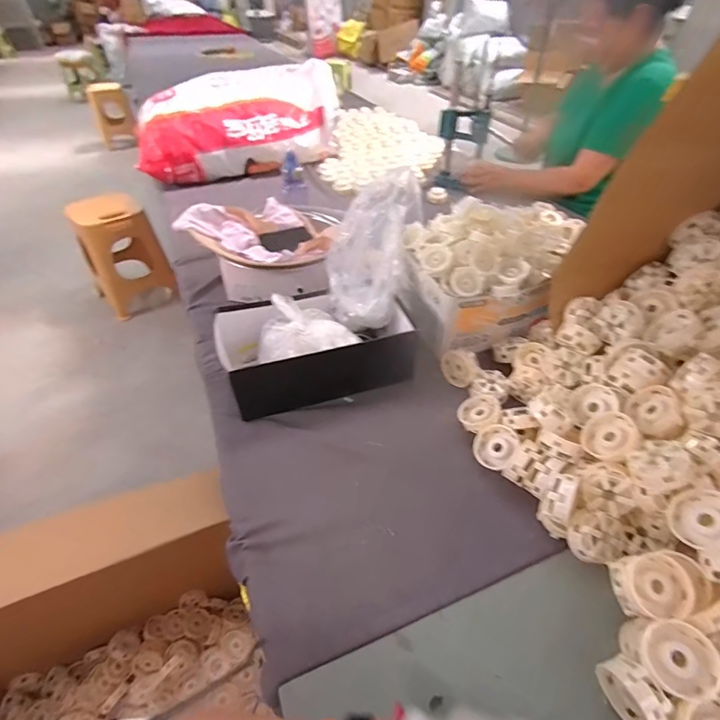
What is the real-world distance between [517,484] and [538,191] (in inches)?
43.09

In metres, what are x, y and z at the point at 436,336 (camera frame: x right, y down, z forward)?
(0.142, -0.039, 0.775)

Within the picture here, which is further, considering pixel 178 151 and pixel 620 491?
pixel 178 151

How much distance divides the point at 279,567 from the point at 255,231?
0.715 m

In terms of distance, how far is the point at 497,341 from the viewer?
0.826m

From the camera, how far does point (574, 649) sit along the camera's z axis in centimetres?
47.6

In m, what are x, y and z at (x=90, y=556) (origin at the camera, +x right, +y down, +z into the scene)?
(-0.681, 0.501, 1.023)

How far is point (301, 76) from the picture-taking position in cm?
157.2

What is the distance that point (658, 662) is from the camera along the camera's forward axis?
0.390m

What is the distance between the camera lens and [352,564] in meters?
0.524

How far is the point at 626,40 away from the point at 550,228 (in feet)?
2.172

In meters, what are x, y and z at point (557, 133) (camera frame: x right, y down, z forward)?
(0.646, -0.726, 1.419)

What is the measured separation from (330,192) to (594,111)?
33.06 inches

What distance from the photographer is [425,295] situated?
0.783m

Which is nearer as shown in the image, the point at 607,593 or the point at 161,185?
the point at 607,593

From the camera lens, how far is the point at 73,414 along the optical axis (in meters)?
1.685

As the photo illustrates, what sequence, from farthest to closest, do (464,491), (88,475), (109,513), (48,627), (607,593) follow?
1. (88,475)
2. (109,513)
3. (48,627)
4. (464,491)
5. (607,593)

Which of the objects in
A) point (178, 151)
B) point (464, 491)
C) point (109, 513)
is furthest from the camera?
point (178, 151)

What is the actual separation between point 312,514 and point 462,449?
260 mm

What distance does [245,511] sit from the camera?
0.575 metres

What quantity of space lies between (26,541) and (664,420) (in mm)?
1351

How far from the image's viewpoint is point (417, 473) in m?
0.632

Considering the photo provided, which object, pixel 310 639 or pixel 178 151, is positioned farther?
pixel 178 151
